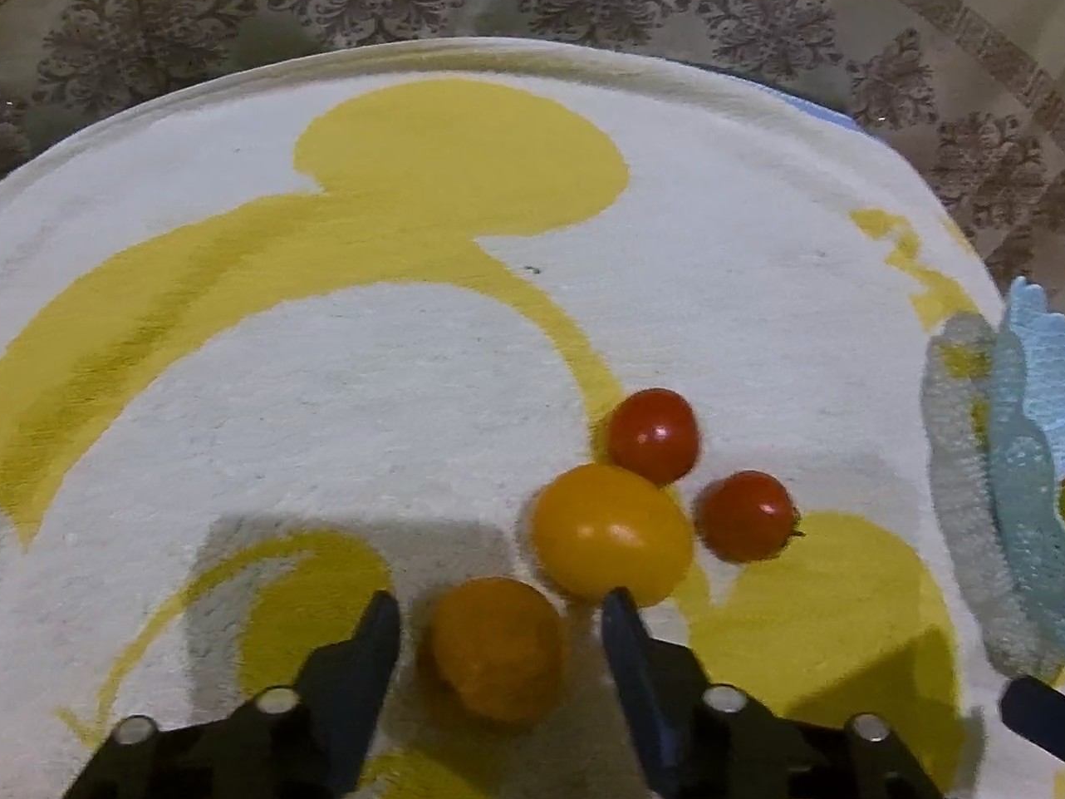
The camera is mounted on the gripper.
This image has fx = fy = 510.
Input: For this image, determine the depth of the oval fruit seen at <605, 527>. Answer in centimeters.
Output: Approx. 11.6 centimeters.
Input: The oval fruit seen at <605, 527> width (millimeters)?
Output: Approx. 41 millimeters.
